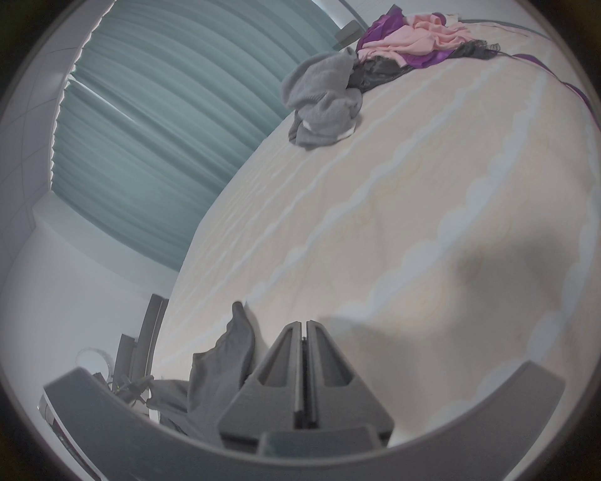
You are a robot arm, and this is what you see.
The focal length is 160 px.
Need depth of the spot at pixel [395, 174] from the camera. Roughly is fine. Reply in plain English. 12 centimeters or so.
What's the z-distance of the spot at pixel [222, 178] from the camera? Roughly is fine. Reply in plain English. The camera is 140 centimeters from the spot at pixel [222, 178].
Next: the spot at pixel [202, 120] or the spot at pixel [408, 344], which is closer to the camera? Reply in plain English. That would be the spot at pixel [408, 344].
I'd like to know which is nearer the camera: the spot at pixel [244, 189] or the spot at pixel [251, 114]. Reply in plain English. Looks like the spot at pixel [244, 189].
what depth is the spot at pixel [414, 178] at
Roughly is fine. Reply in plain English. Roughly 10 centimeters from the viewpoint.
